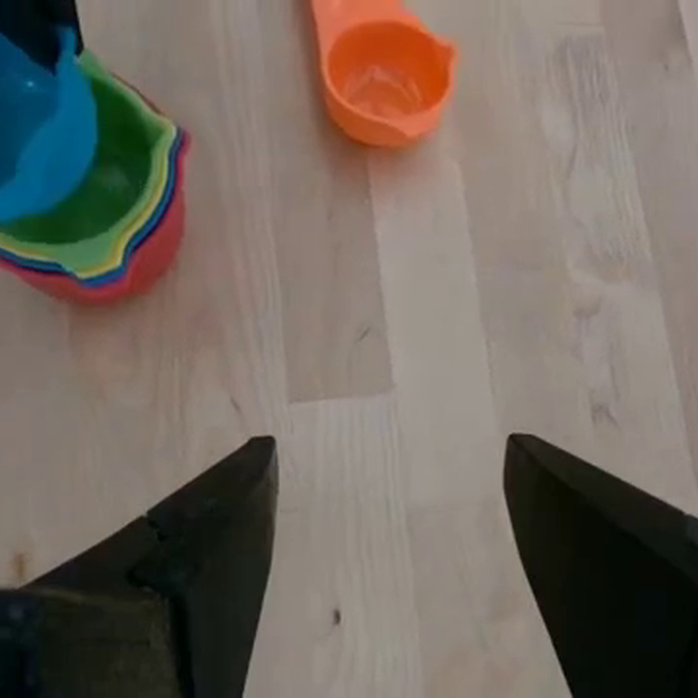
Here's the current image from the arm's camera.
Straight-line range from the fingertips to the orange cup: 25.7 cm.
